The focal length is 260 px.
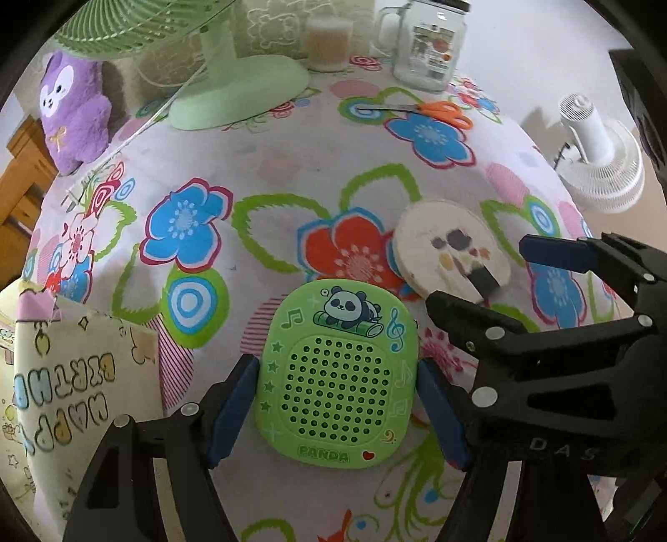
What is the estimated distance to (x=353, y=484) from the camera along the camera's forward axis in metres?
0.105

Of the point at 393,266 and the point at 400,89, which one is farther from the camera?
the point at 400,89

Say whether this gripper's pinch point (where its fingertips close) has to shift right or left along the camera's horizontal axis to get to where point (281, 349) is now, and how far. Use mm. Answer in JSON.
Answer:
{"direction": "left", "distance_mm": 25}

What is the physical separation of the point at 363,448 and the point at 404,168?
18.4 cm

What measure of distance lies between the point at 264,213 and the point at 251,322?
7.1 cm

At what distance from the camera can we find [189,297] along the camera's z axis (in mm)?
135

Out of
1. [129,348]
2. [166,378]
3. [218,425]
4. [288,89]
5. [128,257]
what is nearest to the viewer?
[218,425]

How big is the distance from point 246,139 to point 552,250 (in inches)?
9.66

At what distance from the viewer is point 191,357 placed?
123 mm

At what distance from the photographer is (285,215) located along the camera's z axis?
0.508 ft

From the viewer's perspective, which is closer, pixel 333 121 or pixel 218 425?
pixel 218 425

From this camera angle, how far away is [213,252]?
0.145 metres

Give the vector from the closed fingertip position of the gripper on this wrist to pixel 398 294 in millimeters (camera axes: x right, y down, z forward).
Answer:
(35, -33, 10)

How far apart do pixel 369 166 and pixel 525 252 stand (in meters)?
0.128

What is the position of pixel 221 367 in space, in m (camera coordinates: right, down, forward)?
(-0.061, 0.041, 0.123)

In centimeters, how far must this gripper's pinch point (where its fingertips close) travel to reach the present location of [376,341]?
2.6

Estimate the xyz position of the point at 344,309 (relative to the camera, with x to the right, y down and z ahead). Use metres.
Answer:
(0.004, 0.009, 0.121)

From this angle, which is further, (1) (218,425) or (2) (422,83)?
(2) (422,83)

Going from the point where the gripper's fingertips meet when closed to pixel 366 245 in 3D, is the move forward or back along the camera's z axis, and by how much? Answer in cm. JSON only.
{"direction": "forward", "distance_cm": 1.9}

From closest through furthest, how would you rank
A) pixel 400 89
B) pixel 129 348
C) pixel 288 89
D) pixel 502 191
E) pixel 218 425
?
pixel 218 425
pixel 129 348
pixel 502 191
pixel 288 89
pixel 400 89

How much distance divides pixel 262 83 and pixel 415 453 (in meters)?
0.334

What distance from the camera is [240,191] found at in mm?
161

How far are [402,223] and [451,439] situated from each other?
12.0cm

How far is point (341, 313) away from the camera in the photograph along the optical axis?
0.120 m

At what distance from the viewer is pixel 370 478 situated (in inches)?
4.18

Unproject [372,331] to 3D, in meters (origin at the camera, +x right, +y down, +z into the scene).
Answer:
(0.017, 0.019, 0.118)

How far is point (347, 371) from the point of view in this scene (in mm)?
111
